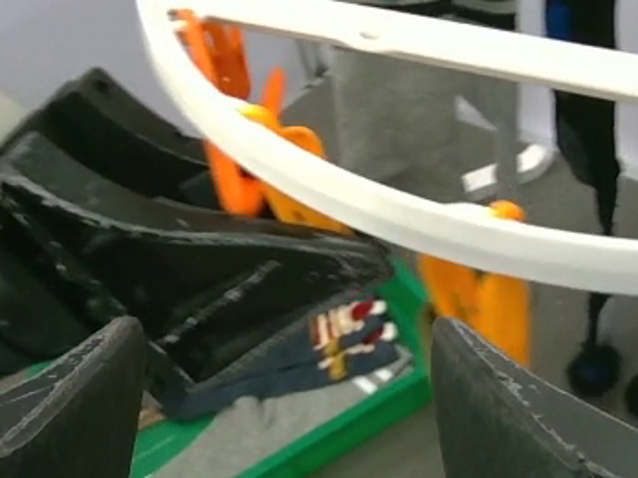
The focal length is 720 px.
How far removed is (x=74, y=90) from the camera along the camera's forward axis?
23.9 centimetres

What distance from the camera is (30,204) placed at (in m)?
0.206

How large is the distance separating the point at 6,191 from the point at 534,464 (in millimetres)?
170

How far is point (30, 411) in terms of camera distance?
0.303ft

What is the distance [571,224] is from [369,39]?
58.6 cm

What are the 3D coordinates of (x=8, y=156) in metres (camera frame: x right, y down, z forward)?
(-0.090, -0.024, 0.205)

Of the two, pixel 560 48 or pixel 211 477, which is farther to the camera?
pixel 211 477

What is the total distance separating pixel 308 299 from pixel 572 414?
142mm

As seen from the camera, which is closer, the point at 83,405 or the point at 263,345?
the point at 83,405

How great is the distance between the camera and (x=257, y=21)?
24.6 cm

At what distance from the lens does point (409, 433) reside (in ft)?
2.078

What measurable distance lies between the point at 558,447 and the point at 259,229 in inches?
5.86

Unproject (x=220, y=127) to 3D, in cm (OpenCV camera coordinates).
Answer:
(-2.8, -3.2, 20.7)

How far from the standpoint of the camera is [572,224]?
76.5 centimetres

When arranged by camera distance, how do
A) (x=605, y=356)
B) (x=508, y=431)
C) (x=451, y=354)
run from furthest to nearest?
(x=605, y=356) → (x=451, y=354) → (x=508, y=431)

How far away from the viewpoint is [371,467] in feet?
2.024

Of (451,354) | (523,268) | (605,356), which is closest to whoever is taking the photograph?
(451,354)

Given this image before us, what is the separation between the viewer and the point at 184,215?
0.222 metres

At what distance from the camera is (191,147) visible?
0.835ft

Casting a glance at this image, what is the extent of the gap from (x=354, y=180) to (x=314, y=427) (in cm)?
49.1

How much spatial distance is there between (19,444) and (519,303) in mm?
161

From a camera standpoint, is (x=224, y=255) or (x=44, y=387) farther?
(x=224, y=255)

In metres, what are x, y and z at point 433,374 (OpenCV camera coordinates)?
(0.023, 0.027, 0.145)
